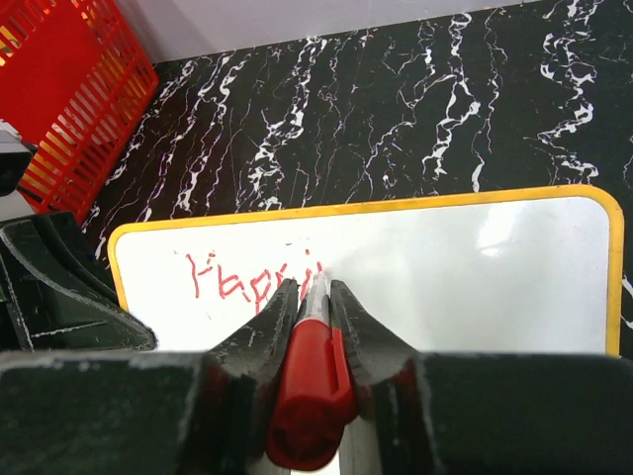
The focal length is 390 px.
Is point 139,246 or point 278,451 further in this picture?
point 139,246

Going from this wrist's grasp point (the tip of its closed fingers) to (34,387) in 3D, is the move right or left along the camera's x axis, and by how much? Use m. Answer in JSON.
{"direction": "left", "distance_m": 0.022}

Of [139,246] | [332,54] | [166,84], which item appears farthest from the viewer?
[166,84]

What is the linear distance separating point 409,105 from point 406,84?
0.038 metres

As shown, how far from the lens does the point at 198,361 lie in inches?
1.37

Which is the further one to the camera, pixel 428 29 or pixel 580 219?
pixel 428 29

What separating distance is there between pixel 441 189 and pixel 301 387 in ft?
1.170

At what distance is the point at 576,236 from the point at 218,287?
0.653ft

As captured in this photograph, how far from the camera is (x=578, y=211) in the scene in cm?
18.4

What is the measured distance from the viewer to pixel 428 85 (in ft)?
1.548

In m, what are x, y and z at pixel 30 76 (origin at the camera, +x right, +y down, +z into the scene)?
(-0.342, -0.194, 0.451)

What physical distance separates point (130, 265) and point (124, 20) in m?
0.510

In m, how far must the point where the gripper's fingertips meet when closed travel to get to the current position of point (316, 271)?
0.075

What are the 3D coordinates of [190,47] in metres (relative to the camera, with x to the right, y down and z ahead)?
(-0.227, -0.341, 0.672)

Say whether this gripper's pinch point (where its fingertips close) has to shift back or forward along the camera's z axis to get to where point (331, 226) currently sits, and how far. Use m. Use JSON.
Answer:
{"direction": "forward", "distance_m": 0.069}

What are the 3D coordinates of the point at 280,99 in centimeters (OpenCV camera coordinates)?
(-5.7, -20.2, 54.9)

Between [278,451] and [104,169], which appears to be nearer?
[278,451]

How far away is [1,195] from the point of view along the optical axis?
0.877 ft

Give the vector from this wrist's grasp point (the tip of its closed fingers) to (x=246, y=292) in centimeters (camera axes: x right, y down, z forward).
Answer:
(-4.3, 1.2, 8.9)

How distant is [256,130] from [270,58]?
15.6cm

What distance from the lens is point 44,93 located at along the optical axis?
46.8 centimetres

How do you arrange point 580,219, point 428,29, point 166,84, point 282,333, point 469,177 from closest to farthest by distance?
point 282,333 < point 580,219 < point 469,177 < point 428,29 < point 166,84

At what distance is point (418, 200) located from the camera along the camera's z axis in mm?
204

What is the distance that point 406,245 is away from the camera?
0.209m

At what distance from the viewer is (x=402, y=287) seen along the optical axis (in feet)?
0.702

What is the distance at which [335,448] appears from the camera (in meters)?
0.066

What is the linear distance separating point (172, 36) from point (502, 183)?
594 mm
